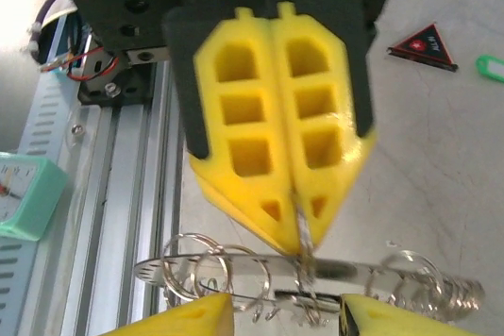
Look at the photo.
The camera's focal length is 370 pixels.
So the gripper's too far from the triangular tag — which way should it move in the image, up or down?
up

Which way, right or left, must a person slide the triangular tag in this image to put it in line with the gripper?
left

